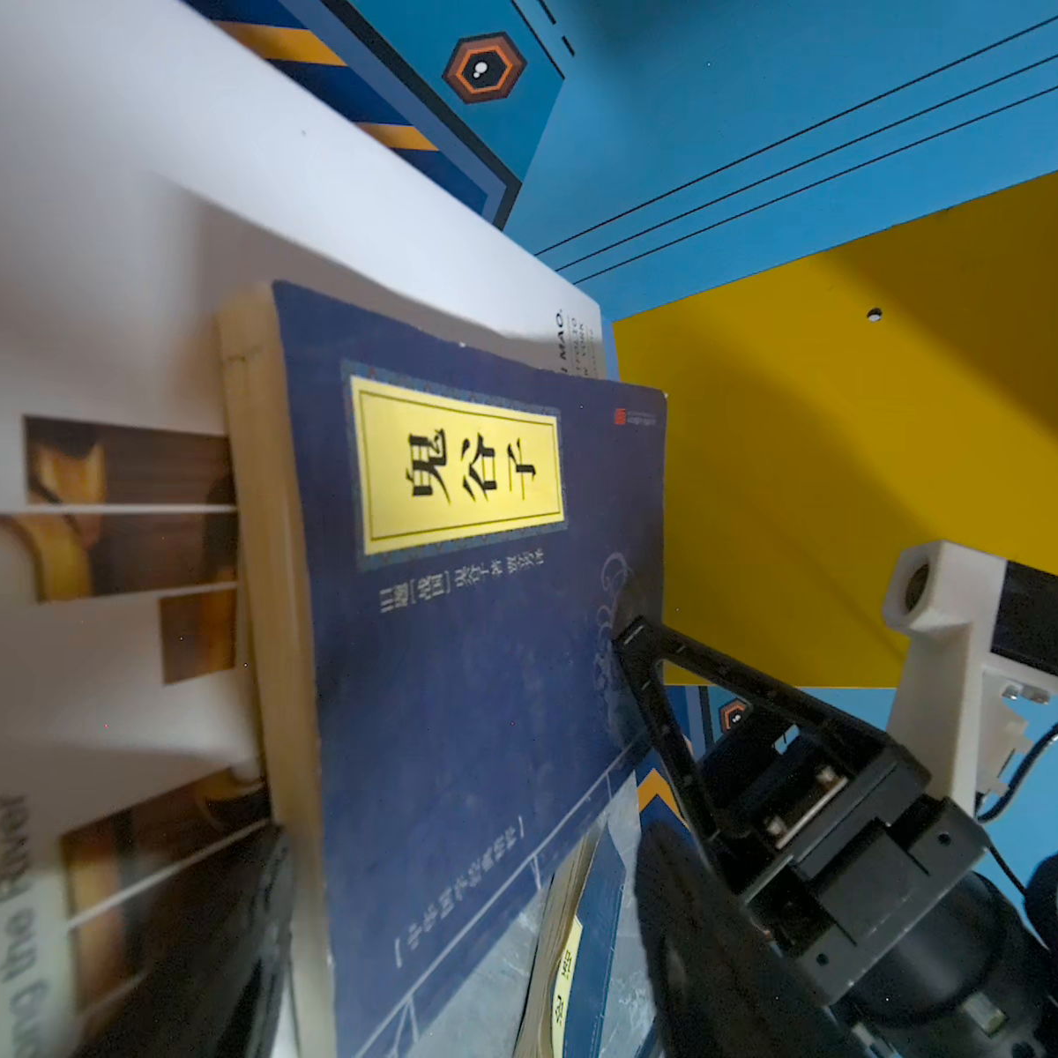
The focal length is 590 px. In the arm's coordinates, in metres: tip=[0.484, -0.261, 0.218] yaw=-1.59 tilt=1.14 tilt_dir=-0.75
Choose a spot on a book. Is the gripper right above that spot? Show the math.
Book: at (447, 479)
Spot straight below the gripper: (380, 847)
Offset right in the picture ≈ 0.012 m
Offset up in the picture ≈ 0.066 m
Picture right, in the arm's axes = (cos(yaw), sin(yaw)) = (cos(-1.59), sin(-1.59)) = (-0.019, -1.000)
Picture up, in the arm's axes = (-sin(yaw), cos(yaw)) = (1.000, -0.019)
Move = offset right × picture right + offset up × picture up = 0.012 × (-0.019, -1.000) + 0.066 × (1.000, -0.019) = (0.066, -0.013) m
New position = tip + move = (0.484, -0.261) + (0.066, -0.013) = (0.550, -0.274) m
Distance to move = √(0.066² + (-0.013)²) = 0.067 m
Lined up (within 0.02 m)? 0.067 ≥ 0.02, so no
